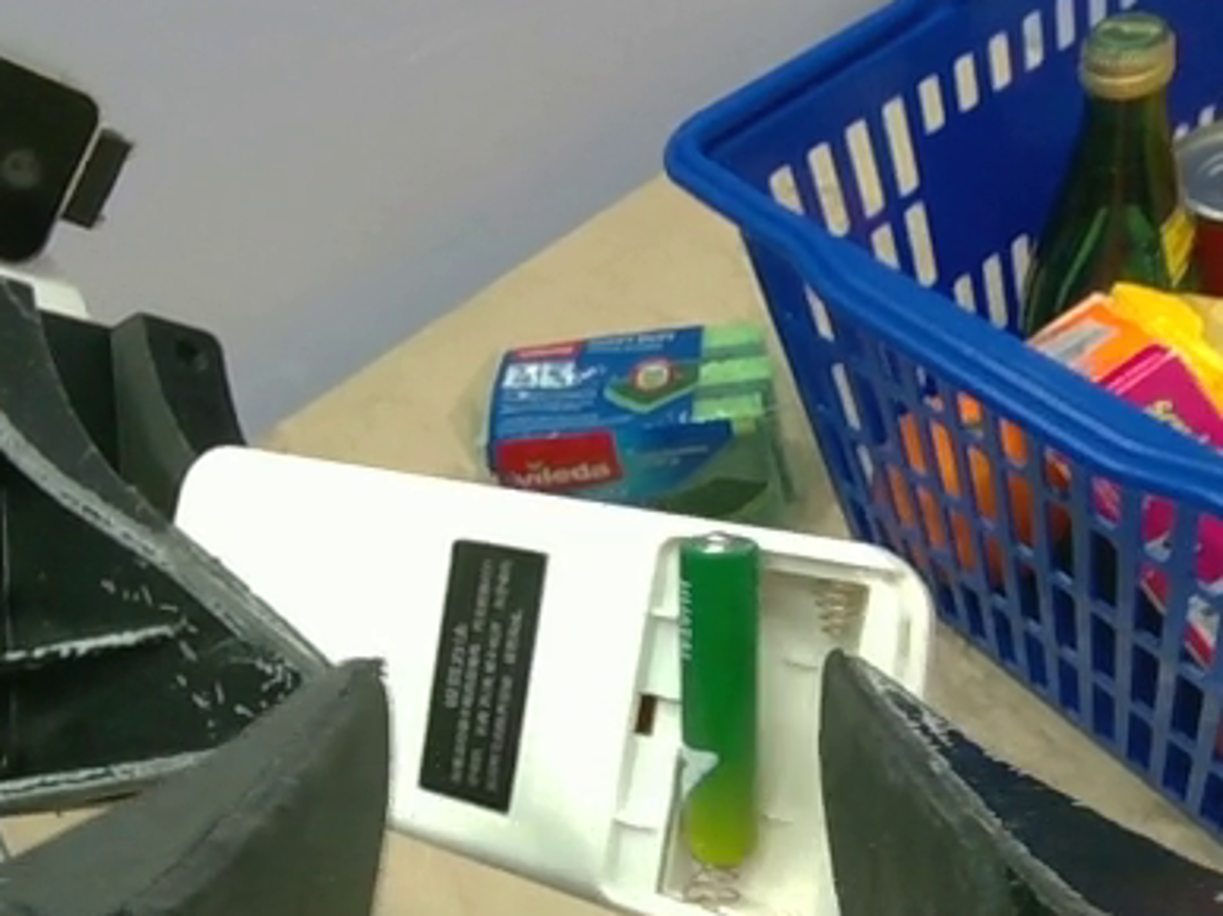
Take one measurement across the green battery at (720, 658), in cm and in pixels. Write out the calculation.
Physical size ~ 4.3 cm
Endpoints: (720, 535), (720, 873)
Size in pixels = 873 - 535 = 338 px
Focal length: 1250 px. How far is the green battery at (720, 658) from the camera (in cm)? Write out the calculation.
Depth = focal length * physical size / size in pixels = 1250 * 4.3 / 338 = 15.9 cm
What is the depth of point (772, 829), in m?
0.15
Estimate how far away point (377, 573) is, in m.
0.19
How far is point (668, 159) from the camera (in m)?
0.38
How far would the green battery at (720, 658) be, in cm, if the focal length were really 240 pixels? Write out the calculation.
Depth = focal length * physical size / size in pixels = 240 * 4.3 / 338 = 3.1 cm
